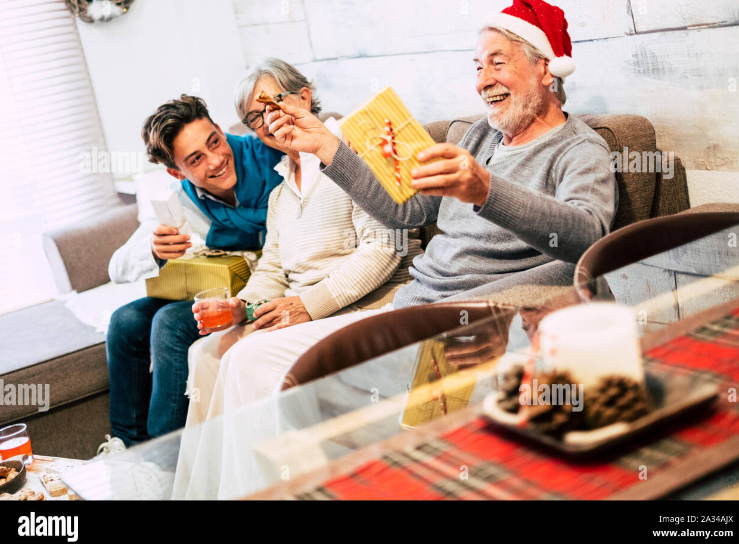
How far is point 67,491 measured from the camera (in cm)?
128

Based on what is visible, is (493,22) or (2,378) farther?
(2,378)

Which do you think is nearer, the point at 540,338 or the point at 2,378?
the point at 540,338

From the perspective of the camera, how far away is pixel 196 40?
4.04 meters

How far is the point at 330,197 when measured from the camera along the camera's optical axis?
2.28 m

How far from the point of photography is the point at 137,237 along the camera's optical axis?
8.98ft

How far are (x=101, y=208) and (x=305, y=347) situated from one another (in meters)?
2.57

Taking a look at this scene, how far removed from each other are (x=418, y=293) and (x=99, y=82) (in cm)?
281

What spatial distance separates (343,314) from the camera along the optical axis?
2142 mm

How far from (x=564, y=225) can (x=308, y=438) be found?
883mm

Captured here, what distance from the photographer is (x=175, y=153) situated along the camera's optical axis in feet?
7.99

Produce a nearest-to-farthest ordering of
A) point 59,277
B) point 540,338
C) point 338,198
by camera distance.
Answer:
1. point 540,338
2. point 338,198
3. point 59,277

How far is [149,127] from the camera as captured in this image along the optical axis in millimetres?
2434

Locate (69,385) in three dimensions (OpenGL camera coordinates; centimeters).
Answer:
(-112, -42, -270)

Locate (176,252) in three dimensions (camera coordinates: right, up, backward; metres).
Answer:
(-0.65, 0.07, -2.45)

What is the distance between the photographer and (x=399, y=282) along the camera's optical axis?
89.9 inches

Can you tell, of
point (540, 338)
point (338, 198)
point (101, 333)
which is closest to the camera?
point (540, 338)

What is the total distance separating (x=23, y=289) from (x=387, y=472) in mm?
3659

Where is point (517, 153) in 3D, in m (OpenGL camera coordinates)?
(0.39, 0.31, -1.89)

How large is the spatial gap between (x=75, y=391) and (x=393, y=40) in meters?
1.83

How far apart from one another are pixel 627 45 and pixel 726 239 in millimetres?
1001

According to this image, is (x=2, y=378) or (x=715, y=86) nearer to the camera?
(x=715, y=86)

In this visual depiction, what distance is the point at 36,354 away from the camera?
2721 mm
